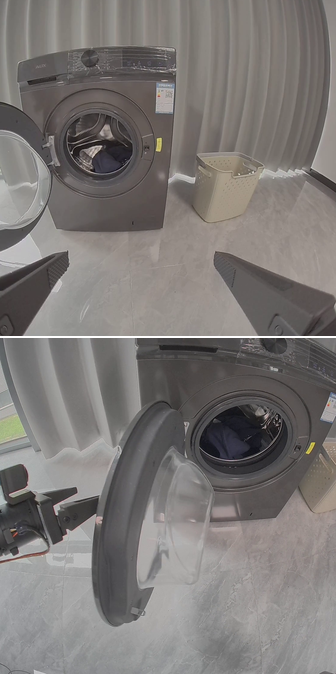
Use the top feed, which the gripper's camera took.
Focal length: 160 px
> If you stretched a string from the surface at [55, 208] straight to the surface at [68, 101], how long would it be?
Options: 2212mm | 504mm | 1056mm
504mm
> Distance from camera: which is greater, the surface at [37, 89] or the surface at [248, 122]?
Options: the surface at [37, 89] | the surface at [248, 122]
the surface at [248, 122]
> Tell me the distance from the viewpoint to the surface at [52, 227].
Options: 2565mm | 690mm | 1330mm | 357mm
690mm
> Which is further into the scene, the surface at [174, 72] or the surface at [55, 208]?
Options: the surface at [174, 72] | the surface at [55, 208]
the surface at [55, 208]
